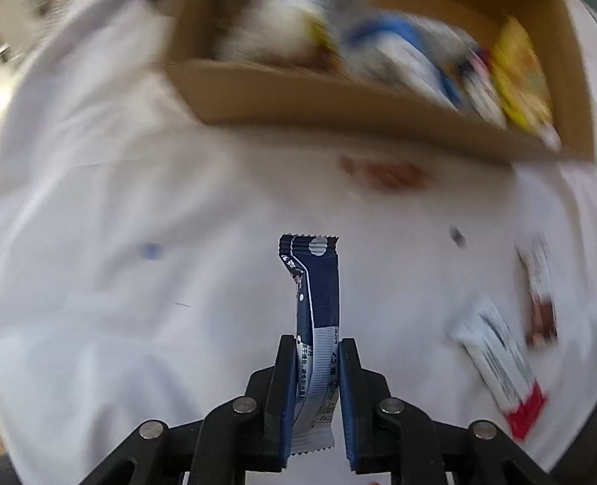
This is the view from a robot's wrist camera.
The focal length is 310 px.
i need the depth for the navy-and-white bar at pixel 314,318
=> 10.8 centimeters
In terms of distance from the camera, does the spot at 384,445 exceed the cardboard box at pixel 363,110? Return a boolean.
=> false
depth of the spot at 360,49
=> 15.5 centimeters
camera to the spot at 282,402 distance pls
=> 7.7 centimeters
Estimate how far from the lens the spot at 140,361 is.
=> 14.8 centimeters
